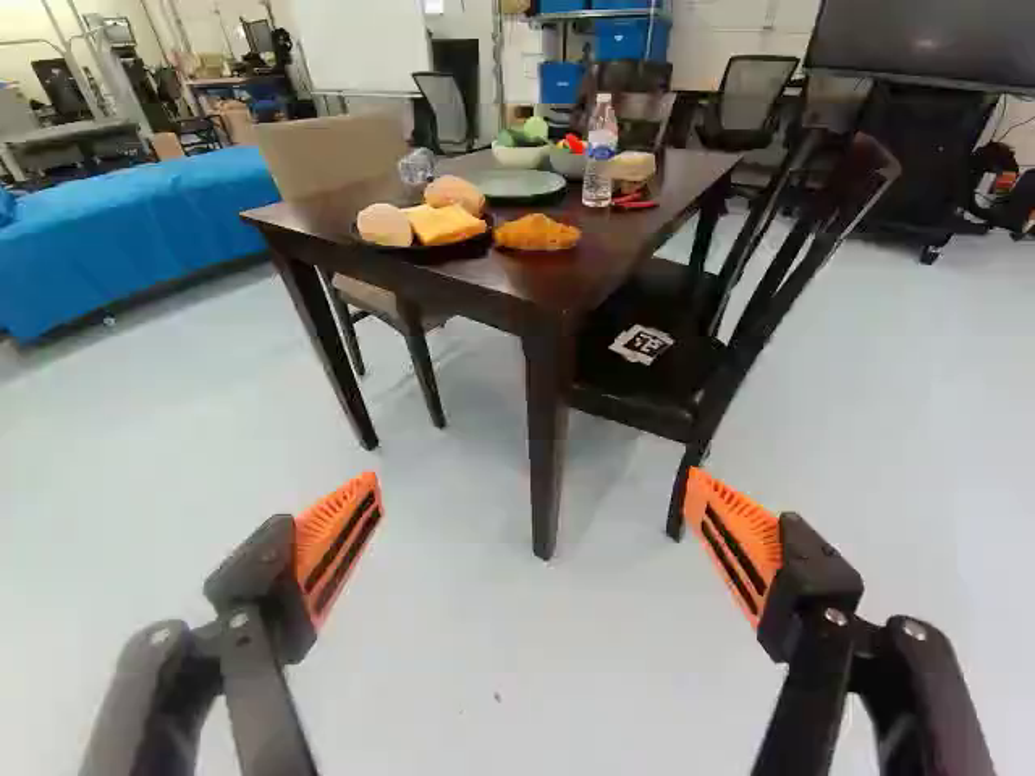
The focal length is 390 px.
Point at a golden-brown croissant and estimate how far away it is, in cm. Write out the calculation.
Location: (537, 233)
Endpoints: (494, 232), (581, 232)
Size in pixels = 581 − 494 = 87 px
True size ≈ 14.4 cm
Distance = focal length × true size / size in pixels = 390 × 14.4 / 87 = 64.6 cm
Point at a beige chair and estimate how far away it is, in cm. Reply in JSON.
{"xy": [332, 154], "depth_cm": 102.0}
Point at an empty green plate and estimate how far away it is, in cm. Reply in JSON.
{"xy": [521, 183], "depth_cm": 94.3}
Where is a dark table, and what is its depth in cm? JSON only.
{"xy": [568, 280], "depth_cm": 55.0}
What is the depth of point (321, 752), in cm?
68.9
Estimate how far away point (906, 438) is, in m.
1.261
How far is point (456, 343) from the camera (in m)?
1.719
